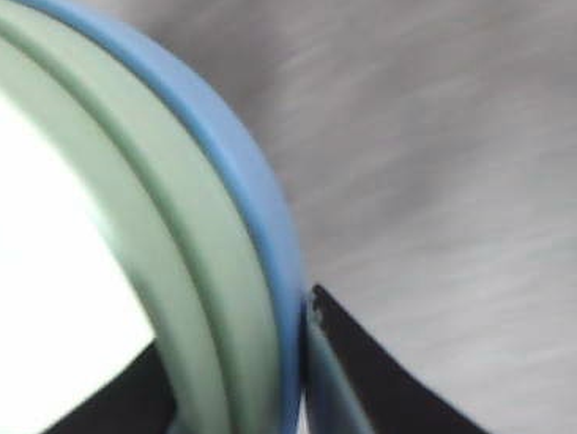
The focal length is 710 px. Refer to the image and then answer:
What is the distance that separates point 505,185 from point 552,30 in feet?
0.153

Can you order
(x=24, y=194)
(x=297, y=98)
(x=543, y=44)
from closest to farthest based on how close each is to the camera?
(x=24, y=194) < (x=543, y=44) < (x=297, y=98)

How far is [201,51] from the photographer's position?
0.245 metres

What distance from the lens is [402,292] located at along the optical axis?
0.729 ft

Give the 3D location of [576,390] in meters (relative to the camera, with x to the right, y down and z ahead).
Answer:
(0.080, 0.048, 0.206)

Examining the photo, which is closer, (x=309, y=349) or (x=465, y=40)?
(x=309, y=349)

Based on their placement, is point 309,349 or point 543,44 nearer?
point 309,349

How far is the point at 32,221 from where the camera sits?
16.0 cm

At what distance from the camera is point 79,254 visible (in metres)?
0.161

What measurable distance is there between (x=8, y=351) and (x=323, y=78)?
125 mm

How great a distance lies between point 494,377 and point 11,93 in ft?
0.560

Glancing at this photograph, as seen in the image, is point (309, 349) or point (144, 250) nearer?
point (144, 250)

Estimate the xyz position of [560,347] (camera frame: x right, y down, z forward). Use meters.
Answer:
(0.077, 0.037, 0.208)

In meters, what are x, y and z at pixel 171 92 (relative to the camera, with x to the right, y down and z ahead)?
(-0.019, -0.020, 0.112)

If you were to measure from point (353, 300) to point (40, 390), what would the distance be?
10.0 cm

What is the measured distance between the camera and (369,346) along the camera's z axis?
0.109m

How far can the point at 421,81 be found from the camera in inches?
8.62

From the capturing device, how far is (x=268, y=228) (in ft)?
0.377

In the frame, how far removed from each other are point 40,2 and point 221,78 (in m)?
0.126

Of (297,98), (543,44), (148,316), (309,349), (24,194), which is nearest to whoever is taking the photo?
(148,316)

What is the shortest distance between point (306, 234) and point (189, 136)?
0.125 meters

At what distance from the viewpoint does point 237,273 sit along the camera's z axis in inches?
4.10

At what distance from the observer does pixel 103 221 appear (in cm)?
8.4
